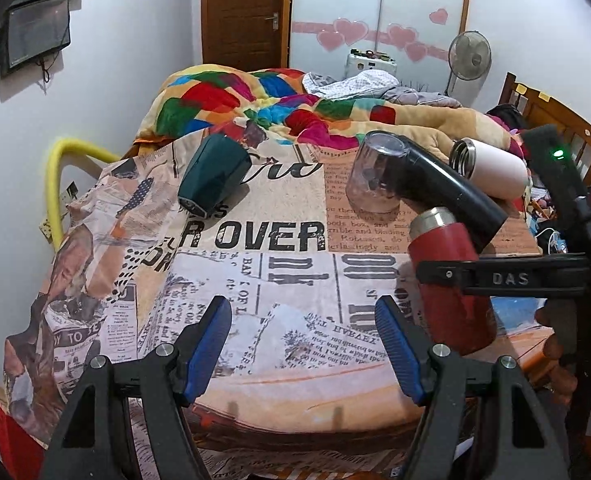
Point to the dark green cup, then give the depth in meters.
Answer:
(214, 179), 0.266 meters

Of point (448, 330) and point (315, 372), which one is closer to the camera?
point (448, 330)

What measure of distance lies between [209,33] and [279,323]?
2909 mm

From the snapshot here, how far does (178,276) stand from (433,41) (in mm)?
2440

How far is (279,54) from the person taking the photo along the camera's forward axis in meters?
2.065

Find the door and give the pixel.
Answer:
(246, 18)

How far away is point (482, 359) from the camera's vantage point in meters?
0.173

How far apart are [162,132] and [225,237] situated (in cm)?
55.2

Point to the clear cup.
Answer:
[374,177]

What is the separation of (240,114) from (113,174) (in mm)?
390

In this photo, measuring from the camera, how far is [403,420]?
152mm

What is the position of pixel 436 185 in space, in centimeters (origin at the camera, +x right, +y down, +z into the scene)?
(17.3, -6.7, 26.8)

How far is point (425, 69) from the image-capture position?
1.583 meters

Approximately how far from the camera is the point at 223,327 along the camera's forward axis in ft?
0.346

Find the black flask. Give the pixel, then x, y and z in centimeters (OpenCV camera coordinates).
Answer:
(450, 189), at (18.5, -6.0, 25.5)

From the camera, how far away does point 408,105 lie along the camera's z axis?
67.8 centimetres

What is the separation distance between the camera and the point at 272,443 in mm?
158

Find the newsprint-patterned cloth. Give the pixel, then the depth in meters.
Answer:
[262, 283], 0.235 meters

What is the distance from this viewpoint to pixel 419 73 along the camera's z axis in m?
1.618

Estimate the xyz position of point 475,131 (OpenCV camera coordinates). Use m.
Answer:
(0.536, -0.324, 0.551)

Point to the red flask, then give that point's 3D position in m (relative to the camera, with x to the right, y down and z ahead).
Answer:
[454, 318], at (0.118, 0.059, 0.153)

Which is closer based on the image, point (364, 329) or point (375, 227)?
point (364, 329)

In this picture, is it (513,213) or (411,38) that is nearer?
(513,213)
